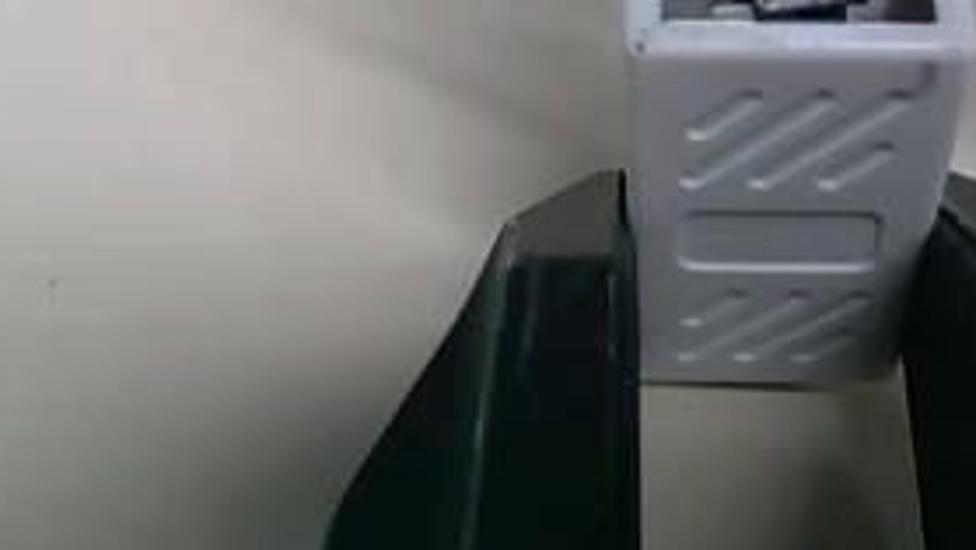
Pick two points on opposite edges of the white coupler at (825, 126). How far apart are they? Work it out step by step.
Real size ≈ 1.9 cm
Endpoints: (634, 126), (956, 126)
Size in pixels = 956 − 634 = 322 px
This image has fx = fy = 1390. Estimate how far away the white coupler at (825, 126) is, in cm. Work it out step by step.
Distance = focal length × real size / size in pixels = 1390 × 1.9 / 322 = 8.2 cm
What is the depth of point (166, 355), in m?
0.103
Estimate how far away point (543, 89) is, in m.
0.120
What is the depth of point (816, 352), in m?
0.097
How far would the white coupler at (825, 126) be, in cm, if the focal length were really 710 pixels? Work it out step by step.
Distance = focal length × real size / size in pixels = 710 × 1.9 / 322 = 4.2 cm
